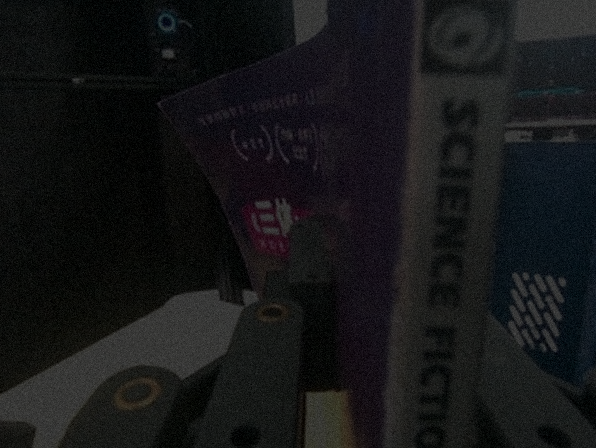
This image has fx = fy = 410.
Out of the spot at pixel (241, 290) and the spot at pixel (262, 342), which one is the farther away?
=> the spot at pixel (241, 290)
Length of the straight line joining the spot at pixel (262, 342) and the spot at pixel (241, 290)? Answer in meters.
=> 1.74 m
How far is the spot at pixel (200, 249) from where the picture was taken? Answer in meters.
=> 1.73 m
